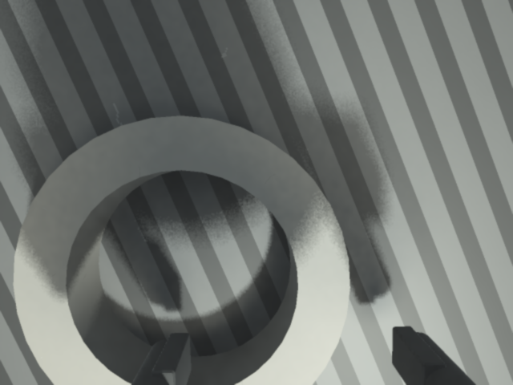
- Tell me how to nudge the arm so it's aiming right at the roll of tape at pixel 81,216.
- 2.7 inches to the left; 1.8 inches up
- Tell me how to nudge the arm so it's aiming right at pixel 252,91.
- 0.5 inches to the left; 3.6 inches up
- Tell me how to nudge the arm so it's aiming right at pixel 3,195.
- 4.3 inches to the left; 2.0 inches up
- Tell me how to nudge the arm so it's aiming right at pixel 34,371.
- 4.0 inches to the left; 0.8 inches down
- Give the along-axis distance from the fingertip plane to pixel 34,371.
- around 0.7 inches
